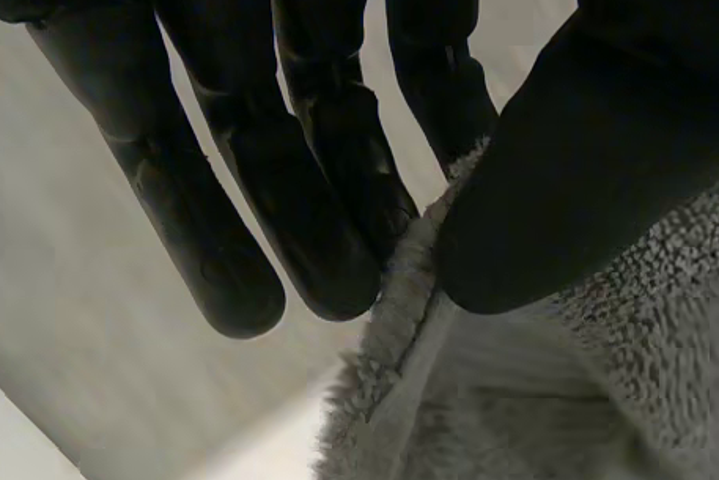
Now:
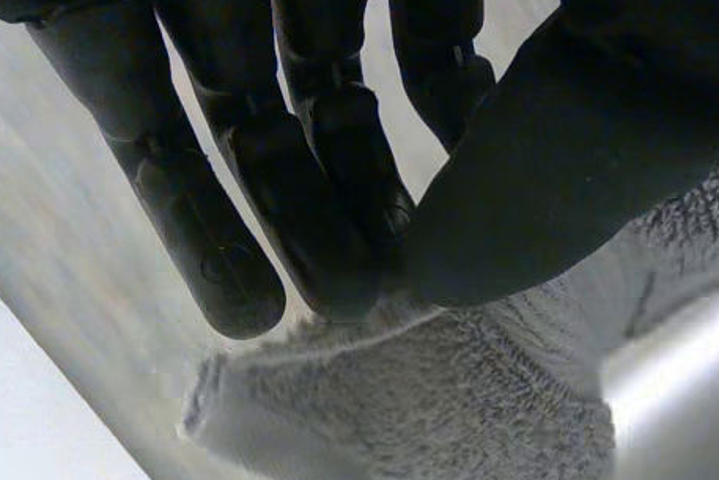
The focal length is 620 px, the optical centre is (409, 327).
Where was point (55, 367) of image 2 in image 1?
out of view
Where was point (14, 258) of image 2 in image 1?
out of view
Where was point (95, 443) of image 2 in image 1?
out of view
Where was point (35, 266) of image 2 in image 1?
out of view
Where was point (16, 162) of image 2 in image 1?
out of view
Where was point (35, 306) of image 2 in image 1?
out of view
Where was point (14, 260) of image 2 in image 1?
out of view
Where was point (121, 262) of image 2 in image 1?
out of view
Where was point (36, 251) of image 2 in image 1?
out of view
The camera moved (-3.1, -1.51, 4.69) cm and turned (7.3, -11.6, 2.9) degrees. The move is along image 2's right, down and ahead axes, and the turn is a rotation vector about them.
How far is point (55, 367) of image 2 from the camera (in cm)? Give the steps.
In image 1: out of view, so can't triangulate
Depth by eye: about 58.5 cm
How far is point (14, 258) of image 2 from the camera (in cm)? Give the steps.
In image 1: out of view, so can't triangulate
Depth by eye: about 57.8 cm
